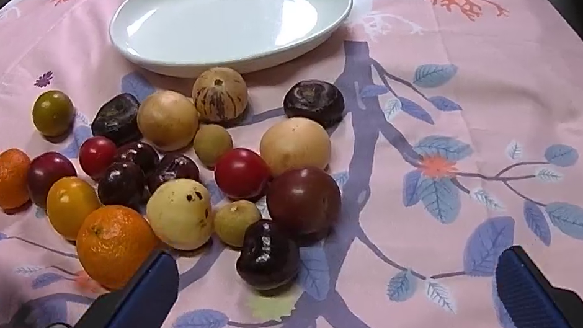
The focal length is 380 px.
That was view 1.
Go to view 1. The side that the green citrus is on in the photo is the left.
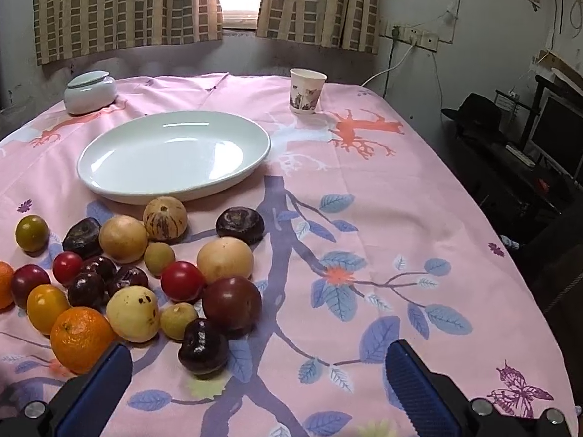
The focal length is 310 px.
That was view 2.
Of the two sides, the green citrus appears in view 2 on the left.
